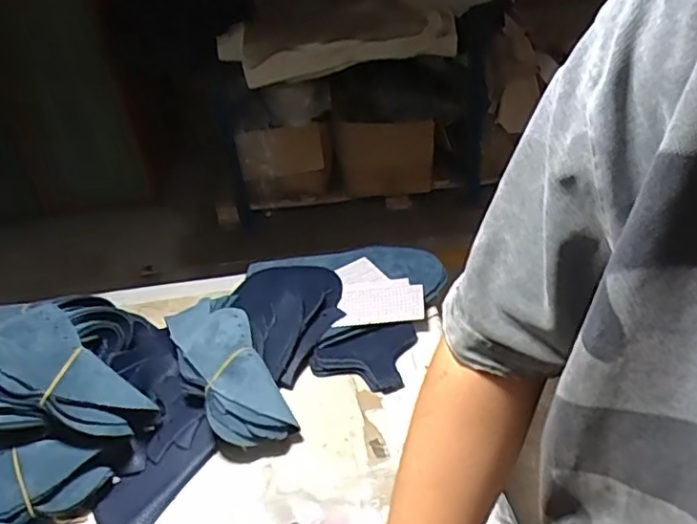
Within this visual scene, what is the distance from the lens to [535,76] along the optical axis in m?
2.282

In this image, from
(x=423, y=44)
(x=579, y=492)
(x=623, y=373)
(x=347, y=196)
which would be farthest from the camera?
(x=347, y=196)

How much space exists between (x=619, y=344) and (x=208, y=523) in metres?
0.452

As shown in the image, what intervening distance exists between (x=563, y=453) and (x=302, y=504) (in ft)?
0.859

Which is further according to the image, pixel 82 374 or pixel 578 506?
pixel 82 374

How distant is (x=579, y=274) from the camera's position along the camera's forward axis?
0.312 meters

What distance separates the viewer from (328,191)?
8.881 ft

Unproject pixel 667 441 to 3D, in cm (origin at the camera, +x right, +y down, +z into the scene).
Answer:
(14.7, 8.3, 28.2)

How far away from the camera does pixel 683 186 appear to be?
0.228 m

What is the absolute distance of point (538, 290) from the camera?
33.2 cm

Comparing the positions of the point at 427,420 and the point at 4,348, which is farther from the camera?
the point at 4,348

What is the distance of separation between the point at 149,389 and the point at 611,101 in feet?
1.950

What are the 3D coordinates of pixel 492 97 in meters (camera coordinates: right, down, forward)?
(0.578, -0.662, 2.459)

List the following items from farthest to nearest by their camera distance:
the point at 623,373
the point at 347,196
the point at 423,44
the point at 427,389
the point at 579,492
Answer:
the point at 347,196, the point at 423,44, the point at 427,389, the point at 579,492, the point at 623,373

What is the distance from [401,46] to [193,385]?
5.747 feet

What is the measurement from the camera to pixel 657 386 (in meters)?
0.277

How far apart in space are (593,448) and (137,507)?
0.466 metres

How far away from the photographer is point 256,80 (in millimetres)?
2275

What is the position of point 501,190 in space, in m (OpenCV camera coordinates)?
(0.086, -0.040, 0.344)

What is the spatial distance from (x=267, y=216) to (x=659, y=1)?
2.616 metres

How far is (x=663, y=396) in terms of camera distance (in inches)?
10.88

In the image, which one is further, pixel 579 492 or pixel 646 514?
pixel 579 492

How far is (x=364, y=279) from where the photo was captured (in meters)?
0.837
